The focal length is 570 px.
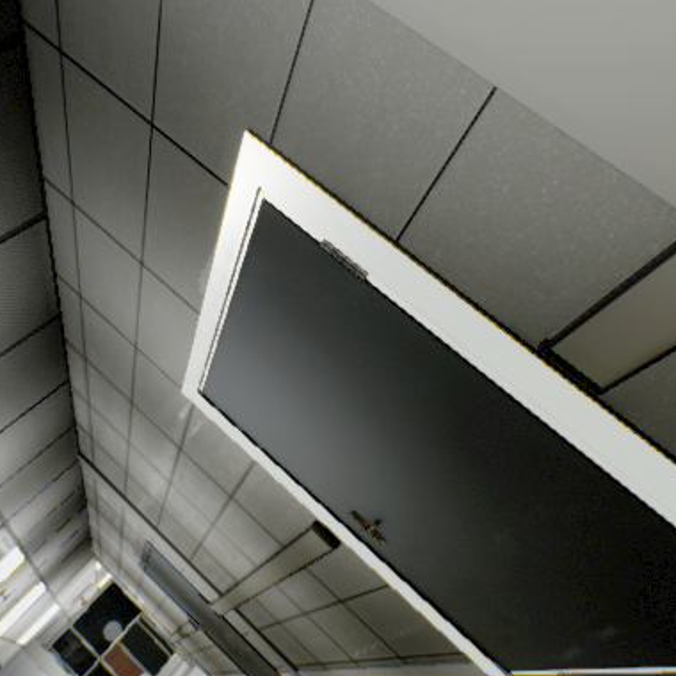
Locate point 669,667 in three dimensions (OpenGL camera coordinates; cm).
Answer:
(112, -114, -215)

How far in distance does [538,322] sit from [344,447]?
3.87 feet

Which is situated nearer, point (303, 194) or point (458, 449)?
point (303, 194)

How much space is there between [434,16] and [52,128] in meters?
1.88

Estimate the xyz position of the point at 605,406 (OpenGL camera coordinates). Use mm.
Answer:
(687, -181, -1614)

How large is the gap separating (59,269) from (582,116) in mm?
2999

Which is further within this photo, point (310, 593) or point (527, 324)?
point (310, 593)

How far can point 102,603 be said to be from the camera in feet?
50.6

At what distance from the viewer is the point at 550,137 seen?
128 centimetres

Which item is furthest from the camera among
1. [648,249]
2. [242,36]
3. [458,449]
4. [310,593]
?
[310,593]

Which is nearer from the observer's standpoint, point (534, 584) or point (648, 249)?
point (648, 249)

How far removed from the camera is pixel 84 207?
2625 millimetres

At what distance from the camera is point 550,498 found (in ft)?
6.41

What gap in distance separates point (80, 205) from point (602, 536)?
8.31 ft

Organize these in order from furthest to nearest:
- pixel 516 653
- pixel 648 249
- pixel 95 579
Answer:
pixel 95 579, pixel 516 653, pixel 648 249

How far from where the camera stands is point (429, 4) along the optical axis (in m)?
1.21

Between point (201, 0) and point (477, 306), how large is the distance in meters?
1.14

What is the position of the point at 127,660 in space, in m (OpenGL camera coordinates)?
(-10.03, -15.28, -25.66)

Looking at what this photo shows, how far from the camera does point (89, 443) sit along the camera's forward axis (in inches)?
215

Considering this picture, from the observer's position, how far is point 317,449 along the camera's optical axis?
267 centimetres

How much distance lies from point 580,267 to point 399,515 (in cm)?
153

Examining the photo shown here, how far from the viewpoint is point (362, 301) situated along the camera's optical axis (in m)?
1.89

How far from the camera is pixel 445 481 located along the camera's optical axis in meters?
2.23
